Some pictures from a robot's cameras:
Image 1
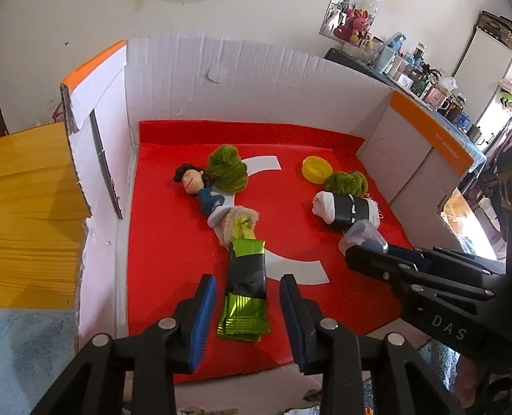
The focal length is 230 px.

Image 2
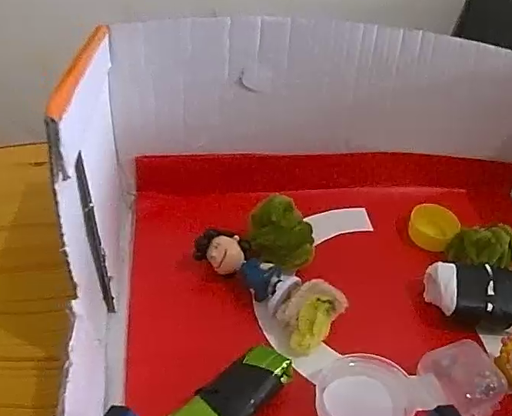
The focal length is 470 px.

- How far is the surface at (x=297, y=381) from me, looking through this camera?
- 18.6 cm
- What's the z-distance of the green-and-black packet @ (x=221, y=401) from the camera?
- 16.4 cm
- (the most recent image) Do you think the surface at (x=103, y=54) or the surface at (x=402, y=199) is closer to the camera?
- the surface at (x=103, y=54)
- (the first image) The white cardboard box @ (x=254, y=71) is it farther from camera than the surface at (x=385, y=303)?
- yes
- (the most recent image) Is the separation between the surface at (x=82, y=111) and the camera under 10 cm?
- no
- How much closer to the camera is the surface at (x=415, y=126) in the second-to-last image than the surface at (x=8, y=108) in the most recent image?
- 97.2 cm
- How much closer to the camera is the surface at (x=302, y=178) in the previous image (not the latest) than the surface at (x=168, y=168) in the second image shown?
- 4.5 cm
